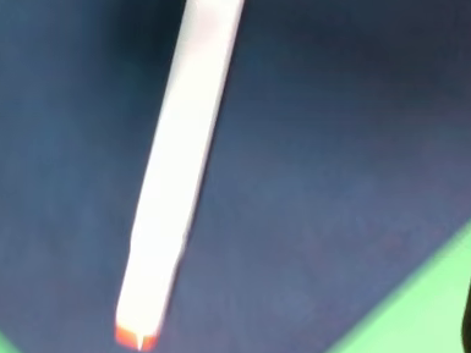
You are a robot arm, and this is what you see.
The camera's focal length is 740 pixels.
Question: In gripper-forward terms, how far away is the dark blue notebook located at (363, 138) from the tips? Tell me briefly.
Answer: Roughly 11.7 cm.

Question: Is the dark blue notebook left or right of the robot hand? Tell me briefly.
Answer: Easy: right.

